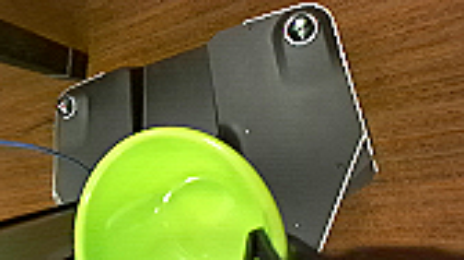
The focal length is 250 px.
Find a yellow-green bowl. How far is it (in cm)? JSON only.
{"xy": [172, 200], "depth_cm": 16.7}
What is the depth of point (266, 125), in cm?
42.1
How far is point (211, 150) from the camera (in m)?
0.134
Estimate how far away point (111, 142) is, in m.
0.542
